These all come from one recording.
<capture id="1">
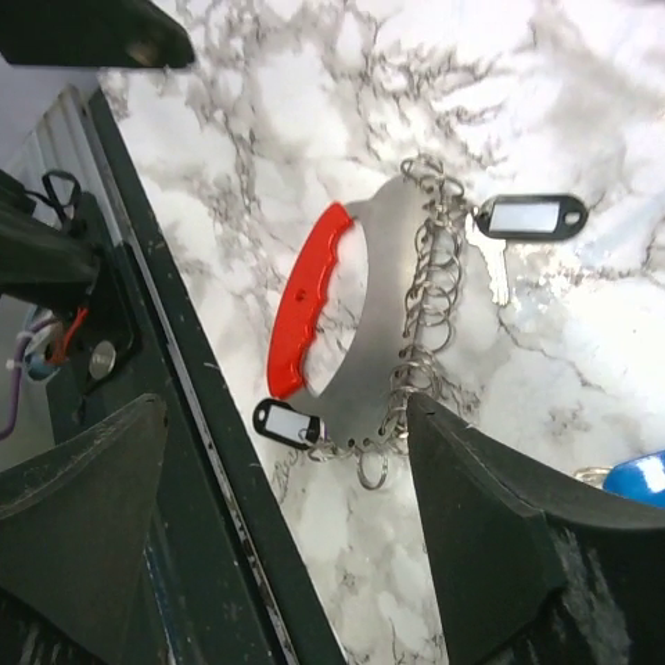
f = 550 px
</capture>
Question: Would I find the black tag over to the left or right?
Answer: right

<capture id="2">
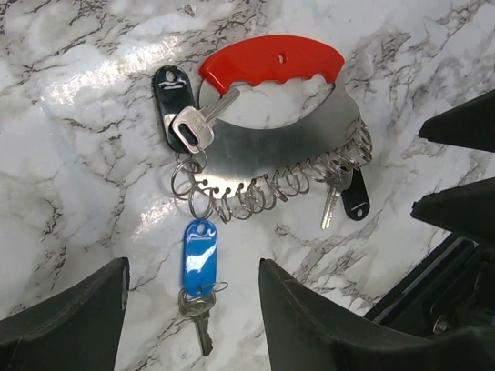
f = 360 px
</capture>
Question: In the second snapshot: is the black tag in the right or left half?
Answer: left

